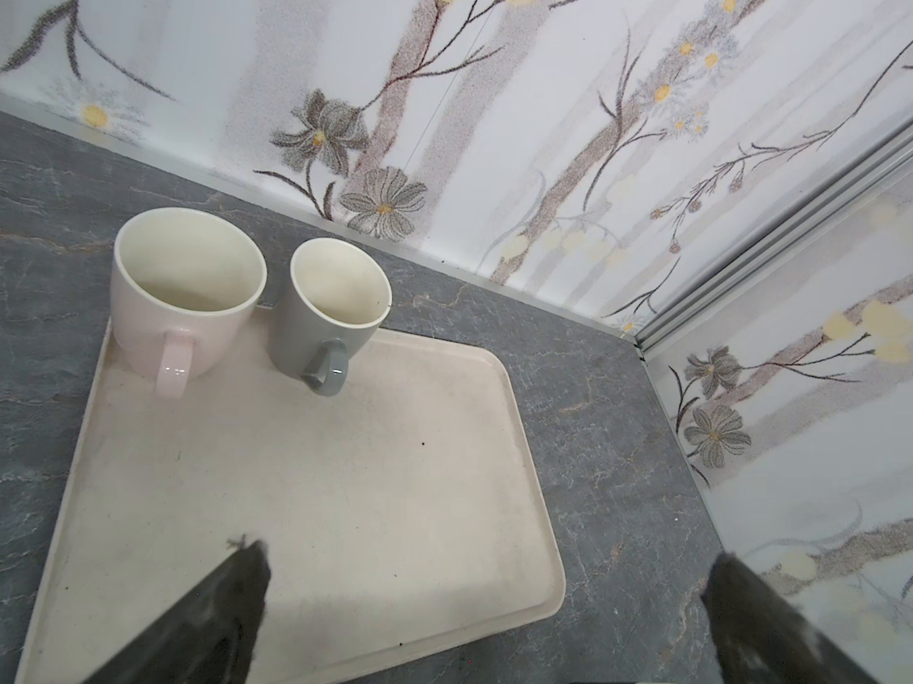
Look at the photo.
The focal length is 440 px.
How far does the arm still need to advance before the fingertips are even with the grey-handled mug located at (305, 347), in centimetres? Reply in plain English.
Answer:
In the pointing direction, the distance still to close between the jaws and the grey-handled mug located at (305, 347) is 22.4 cm.
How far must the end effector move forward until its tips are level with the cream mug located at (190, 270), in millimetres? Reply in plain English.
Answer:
The forward offset of the cream mug located at (190, 270) from the gripper's fingertips along the gripper's pointing direction is 228 mm.
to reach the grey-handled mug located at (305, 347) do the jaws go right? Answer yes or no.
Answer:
No.
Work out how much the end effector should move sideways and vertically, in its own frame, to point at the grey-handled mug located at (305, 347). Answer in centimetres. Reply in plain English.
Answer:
To center the grey-handled mug located at (305, 347) on the tool axis, the gripper moves 13.2 cm left and 7.9 cm down.
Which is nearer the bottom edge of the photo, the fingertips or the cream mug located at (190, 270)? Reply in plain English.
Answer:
The fingertips are nearer the bottom of the photo than the cream mug located at (190, 270).
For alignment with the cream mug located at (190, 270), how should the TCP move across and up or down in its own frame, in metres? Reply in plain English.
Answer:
In the end effector's frame, pointing the fingers straight at the cream mug located at (190, 270) calls for a shift of 0.203 m left and 0.022 m down.
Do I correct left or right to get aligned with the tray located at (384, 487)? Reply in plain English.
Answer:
With respect to the fingers, the tray located at (384, 487) is located on the left.
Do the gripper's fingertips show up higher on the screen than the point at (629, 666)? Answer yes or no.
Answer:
Yes.
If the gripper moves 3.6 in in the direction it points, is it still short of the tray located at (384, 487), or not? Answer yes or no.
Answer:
Yes.
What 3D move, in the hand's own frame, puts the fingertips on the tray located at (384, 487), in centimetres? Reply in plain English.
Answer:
In the end effector's own frame, reaching the tray located at (384, 487) takes a move of 8.1 cm left, 19.7 cm down and 20.9 cm forward.
